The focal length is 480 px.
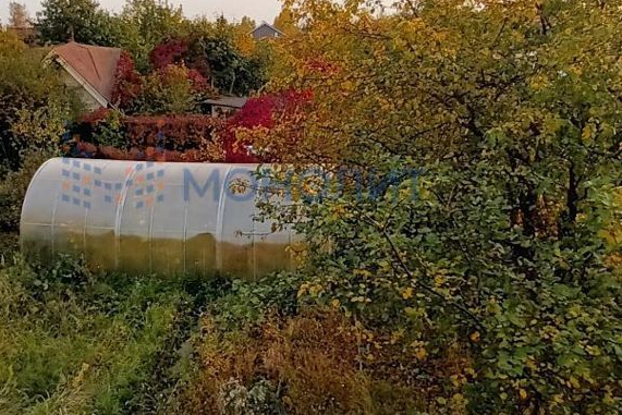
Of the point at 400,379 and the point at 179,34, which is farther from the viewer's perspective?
the point at 179,34

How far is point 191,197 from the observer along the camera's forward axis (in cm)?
739

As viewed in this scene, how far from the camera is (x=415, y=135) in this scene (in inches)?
128

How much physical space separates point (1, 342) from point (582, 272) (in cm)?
569

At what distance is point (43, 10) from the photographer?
85.4 feet

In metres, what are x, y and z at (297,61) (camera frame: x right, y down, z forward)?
(-0.13, -1.30, 4.21)

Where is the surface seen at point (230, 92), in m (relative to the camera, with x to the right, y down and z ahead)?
(-4.43, -6.28, 25.35)

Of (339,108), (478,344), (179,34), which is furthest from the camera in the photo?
(179,34)

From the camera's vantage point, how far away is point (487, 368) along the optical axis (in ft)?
8.47

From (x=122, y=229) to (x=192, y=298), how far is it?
5.28ft

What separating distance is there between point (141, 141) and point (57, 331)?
28.9 feet

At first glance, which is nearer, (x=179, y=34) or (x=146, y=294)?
(x=146, y=294)

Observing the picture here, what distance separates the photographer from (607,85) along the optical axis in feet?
7.91

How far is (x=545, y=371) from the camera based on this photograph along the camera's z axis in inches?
101

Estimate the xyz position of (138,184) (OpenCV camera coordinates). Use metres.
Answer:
(-2.80, -0.37, 7.48)

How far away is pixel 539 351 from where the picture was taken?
7.12 ft

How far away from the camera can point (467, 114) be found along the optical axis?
2914mm

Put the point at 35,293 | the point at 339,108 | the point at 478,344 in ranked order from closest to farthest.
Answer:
1. the point at 478,344
2. the point at 339,108
3. the point at 35,293

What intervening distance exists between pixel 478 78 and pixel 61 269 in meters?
6.51

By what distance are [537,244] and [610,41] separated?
1056 millimetres

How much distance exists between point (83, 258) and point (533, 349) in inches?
262

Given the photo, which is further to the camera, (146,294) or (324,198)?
(146,294)

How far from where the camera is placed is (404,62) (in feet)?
9.50
